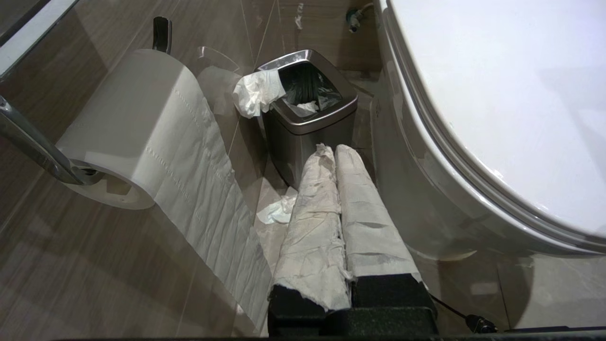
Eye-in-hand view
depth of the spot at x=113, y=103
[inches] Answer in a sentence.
The spot at x=113, y=103 appears at a camera distance of 7.6 inches.
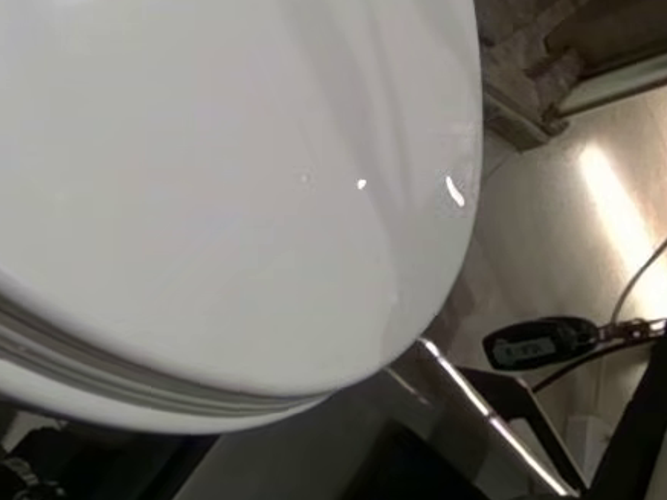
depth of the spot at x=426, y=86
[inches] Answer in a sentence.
The spot at x=426, y=86 appears at a camera distance of 15.7 inches.
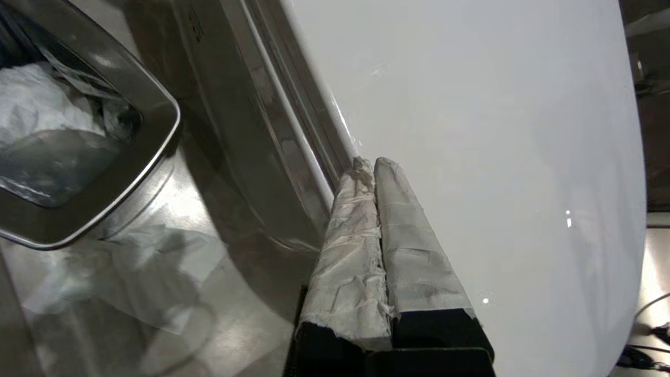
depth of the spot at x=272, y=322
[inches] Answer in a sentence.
The spot at x=272, y=322 appears at a camera distance of 25.5 inches.
